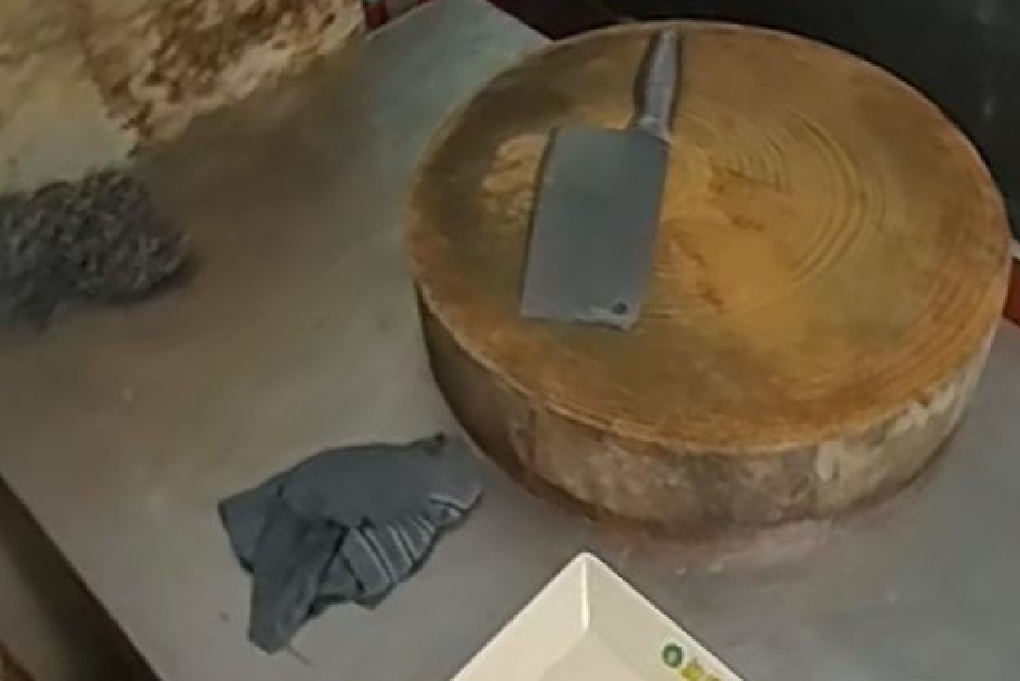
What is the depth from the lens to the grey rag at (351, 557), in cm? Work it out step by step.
Edge pixels: (245, 572), (479, 464)
Real size across the line of sight ~ 17.0 cm
Size in pixels = sqrt((479 - 245)**2 + (572 - 464)**2) = 258 px
Focal length ~ 1210 px
Depth = focal length * real size / size in pixels = 1210 * 17.0 / 258 = 79.7 cm
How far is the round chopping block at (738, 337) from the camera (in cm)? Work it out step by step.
Edge pixels: (412, 276), (1011, 276)
Real size across the line of sight ~ 43.6 cm
Size in pixels = 1011 - 412 = 599 px
Depth = focal length * real size / size in pixels = 1210 * 43.6 / 599 = 88.1 cm
